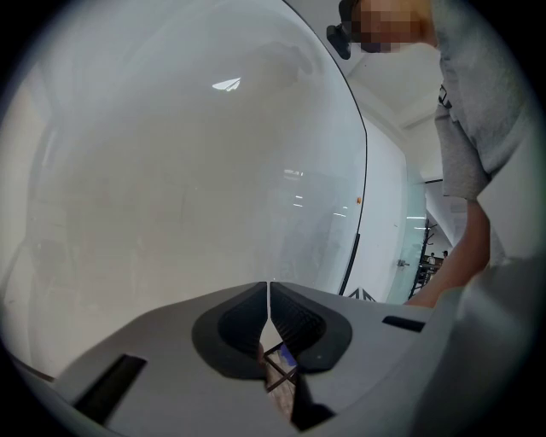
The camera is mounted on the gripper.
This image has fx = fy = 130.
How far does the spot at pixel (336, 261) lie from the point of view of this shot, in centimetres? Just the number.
38.3
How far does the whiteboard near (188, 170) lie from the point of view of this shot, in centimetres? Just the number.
8.8
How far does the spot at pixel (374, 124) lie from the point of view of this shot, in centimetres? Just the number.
113.4
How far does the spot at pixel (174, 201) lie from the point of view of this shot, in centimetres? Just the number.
8.5
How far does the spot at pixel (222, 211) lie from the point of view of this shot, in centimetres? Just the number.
11.4
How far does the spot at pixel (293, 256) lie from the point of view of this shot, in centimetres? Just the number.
20.3
